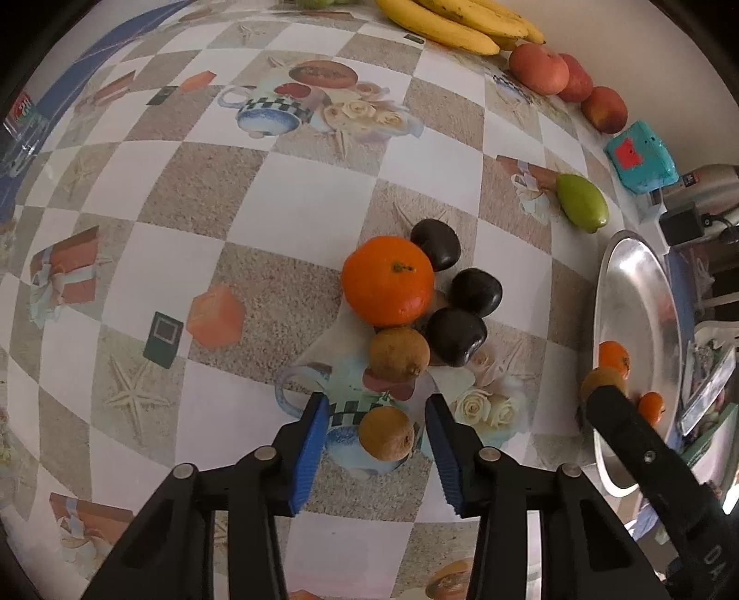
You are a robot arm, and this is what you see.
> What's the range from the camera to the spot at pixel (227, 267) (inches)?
roughly 4.9 in
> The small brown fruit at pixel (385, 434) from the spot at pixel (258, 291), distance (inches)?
roughly 3.4 in
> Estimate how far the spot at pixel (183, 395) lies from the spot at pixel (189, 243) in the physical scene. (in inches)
roughly 3.0 in
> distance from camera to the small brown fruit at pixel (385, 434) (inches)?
roughly 4.3 in
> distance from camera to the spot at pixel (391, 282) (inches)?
roughly 4.2 in
